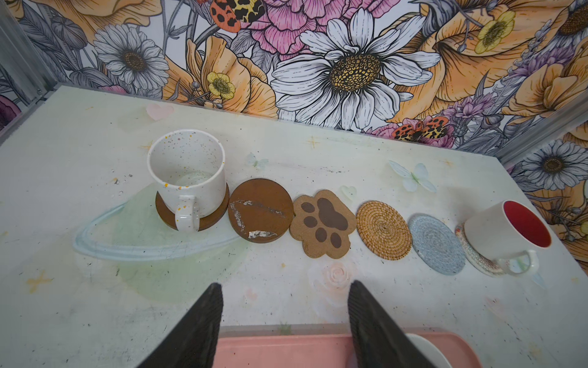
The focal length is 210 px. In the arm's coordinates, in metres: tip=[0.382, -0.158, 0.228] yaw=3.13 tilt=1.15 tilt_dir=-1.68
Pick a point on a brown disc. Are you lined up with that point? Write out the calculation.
Brown disc: at (208, 223)
Going straight down, the gripper lands at: (247, 333)
Gap right in the image ≈ -0.073 m
Gap up in the image ≈ 0.126 m
Image right, in the arm's axes = (cos(yaw), sin(yaw)) = (cos(3.13), sin(3.13)) = (-1.000, 0.012)
Image up, in the arm's axes = (-sin(yaw), cos(yaw)) = (-0.012, -1.000)
Move = gap right * image right + gap up * image up = -0.073 * (-1.000, 0.012) + 0.126 * (-0.012, -1.000) = (0.071, -0.127) m
Target = tip + move = (0.382, -0.158) + (0.071, -0.127) = (0.453, -0.285) m
Length of the move = sqrt(0.071^2 + (-0.127)^2) = 0.145 m
Lined up (within 0.02 m)? 0.145 >= 0.02, so no
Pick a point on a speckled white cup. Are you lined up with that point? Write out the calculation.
Speckled white cup: at (187, 175)
Going straight down, the gripper lands at: (247, 333)
Gap right in the image ≈ -0.120 m
Gap up in the image ≈ 0.195 m
Image right, in the arm's axes = (cos(yaw), sin(yaw)) = (cos(3.13), sin(3.13)) = (-1.000, 0.012)
Image up, in the arm's axes = (-sin(yaw), cos(yaw)) = (-0.012, -1.000)
Move = gap right * image right + gap up * image up = -0.120 * (-1.000, 0.012) + 0.195 * (-0.012, -1.000) = (0.118, -0.196) m
Target = tip + move = (0.382, -0.158) + (0.118, -0.196) = (0.500, -0.354) m
Length of the move = sqrt(0.118^2 + (-0.196)^2) = 0.229 m
Lined up (within 0.02 m)? 0.229 >= 0.02, so no
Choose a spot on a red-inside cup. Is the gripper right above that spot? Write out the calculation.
Red-inside cup: at (505, 232)
Going straight down, the gripper lands at: (247, 333)
Gap right in the image ≈ 0.410 m
Gap up in the image ≈ 0.127 m
Image right, in the arm's axes = (cos(yaw), sin(yaw)) = (cos(3.13), sin(3.13)) = (-1.000, 0.012)
Image up, in the arm's axes = (-sin(yaw), cos(yaw)) = (-0.012, -1.000)
Move = gap right * image right + gap up * image up = 0.410 * (-1.000, 0.012) + 0.127 * (-0.012, -1.000) = (-0.412, -0.122) m
Target = tip + move = (0.382, -0.158) + (-0.412, -0.122) = (-0.030, -0.280) m
Length of the move = sqrt((-0.412)^2 + (-0.122)^2) = 0.430 m
Lined up (within 0.02 m)? 0.430 >= 0.02, so no
